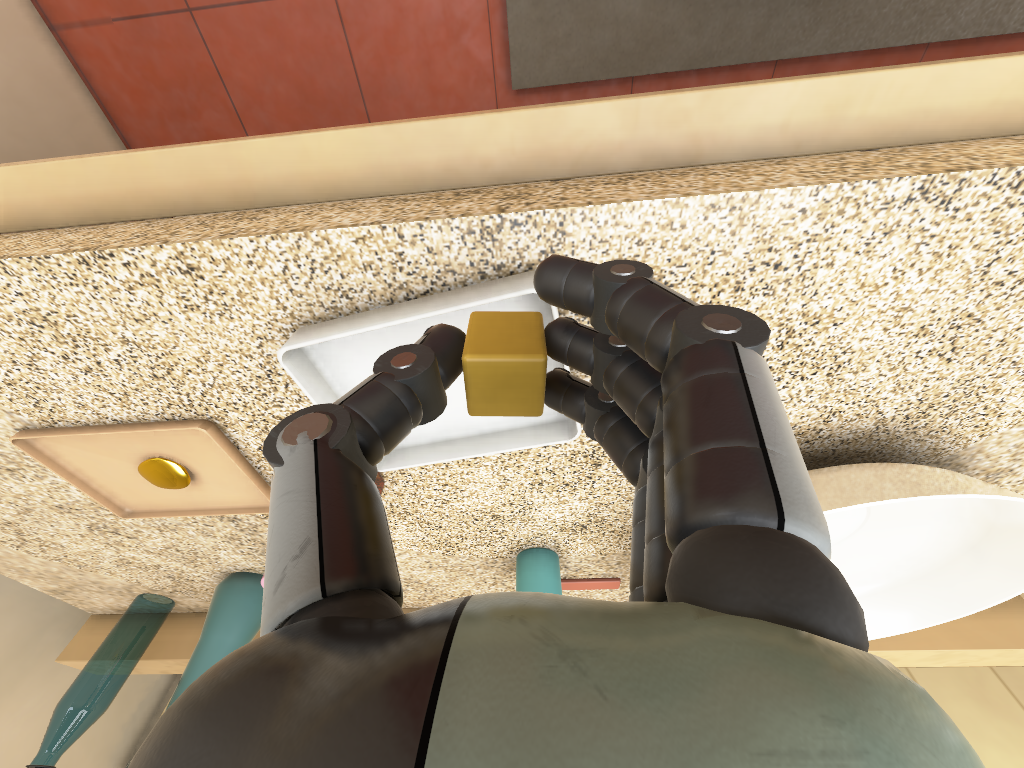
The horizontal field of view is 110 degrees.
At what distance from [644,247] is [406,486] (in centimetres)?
37.0

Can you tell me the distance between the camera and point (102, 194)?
31.4 centimetres

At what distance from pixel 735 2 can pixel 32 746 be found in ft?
6.92

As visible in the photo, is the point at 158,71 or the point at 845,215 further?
the point at 158,71

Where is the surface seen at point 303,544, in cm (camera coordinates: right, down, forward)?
(-3.8, 2.9, 6.6)

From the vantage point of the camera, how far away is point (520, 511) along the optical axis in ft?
1.58

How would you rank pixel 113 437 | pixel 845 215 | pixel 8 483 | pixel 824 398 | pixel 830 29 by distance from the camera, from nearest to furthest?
1. pixel 845 215
2. pixel 824 398
3. pixel 113 437
4. pixel 8 483
5. pixel 830 29

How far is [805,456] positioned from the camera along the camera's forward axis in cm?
40.4

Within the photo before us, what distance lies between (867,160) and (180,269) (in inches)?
20.19

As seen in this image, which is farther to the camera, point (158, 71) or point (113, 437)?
point (158, 71)

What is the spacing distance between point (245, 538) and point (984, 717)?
152.4 centimetres

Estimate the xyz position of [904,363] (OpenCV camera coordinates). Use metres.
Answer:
(0.347, -0.018, 0.321)

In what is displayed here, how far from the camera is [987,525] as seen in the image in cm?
40.7

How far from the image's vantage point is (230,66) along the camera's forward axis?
0.87m

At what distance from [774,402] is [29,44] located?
151.1 cm

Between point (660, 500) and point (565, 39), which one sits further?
point (565, 39)

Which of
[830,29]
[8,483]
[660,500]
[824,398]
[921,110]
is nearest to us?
[660,500]

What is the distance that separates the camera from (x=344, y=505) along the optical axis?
0.07 metres

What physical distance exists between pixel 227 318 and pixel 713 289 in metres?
0.39

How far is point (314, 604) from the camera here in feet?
0.20

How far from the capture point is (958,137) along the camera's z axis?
281 mm

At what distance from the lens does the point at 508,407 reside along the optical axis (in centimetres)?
12.5

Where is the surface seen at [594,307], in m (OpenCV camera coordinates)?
(0.024, -0.022, 0.104)
